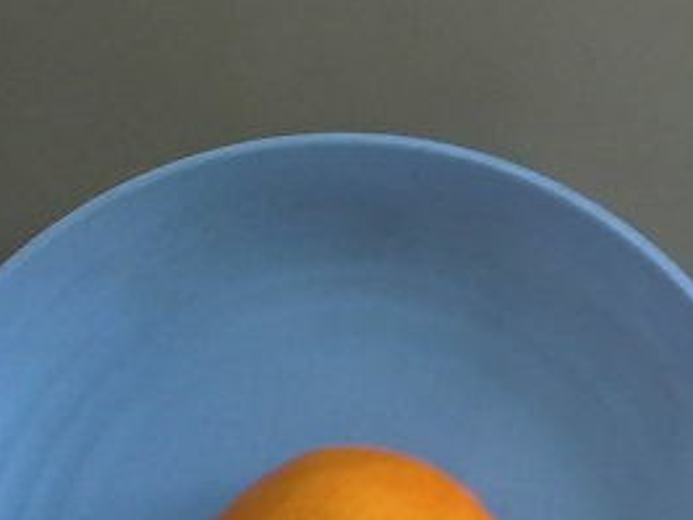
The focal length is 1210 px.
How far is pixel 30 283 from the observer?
29.1 centimetres

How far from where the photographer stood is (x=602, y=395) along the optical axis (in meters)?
0.290

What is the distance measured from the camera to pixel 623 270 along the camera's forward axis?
0.275 m

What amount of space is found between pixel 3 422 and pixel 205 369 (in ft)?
0.160

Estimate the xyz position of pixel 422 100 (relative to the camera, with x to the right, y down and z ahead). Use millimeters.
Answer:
(19, -41, 309)

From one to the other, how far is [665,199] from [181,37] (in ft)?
0.431

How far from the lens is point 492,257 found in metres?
0.291

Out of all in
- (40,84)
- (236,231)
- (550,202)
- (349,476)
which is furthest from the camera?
(40,84)

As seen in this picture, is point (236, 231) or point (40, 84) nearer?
point (236, 231)

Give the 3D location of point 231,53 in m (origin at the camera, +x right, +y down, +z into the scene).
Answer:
(-0.029, -0.053, 0.317)

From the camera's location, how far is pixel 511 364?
29.6 centimetres

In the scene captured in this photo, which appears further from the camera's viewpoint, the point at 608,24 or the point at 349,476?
the point at 608,24

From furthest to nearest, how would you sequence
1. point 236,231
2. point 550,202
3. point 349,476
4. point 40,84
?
point 40,84 → point 236,231 → point 550,202 → point 349,476

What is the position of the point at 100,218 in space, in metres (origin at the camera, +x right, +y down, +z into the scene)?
(-0.056, -0.010, 0.287)

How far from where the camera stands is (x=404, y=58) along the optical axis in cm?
31.1

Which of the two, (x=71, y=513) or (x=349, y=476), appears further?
(x=71, y=513)

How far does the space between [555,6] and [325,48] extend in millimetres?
60

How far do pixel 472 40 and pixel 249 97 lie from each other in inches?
2.33

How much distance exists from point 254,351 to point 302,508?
0.064 metres

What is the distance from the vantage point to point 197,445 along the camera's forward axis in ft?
1.004

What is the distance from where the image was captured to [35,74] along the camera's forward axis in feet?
1.059

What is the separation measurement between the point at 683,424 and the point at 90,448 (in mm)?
145

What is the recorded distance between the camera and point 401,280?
29.9cm
